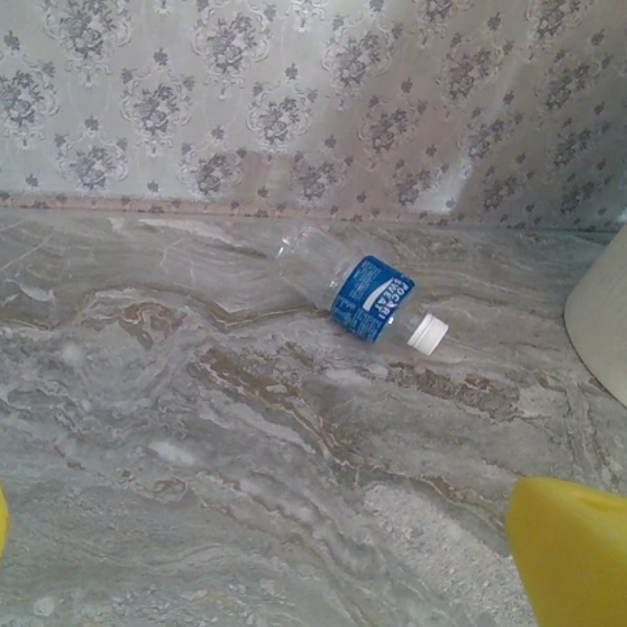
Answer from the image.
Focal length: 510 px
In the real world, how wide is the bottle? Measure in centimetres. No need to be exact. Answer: 6
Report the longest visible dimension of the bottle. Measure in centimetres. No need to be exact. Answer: 16
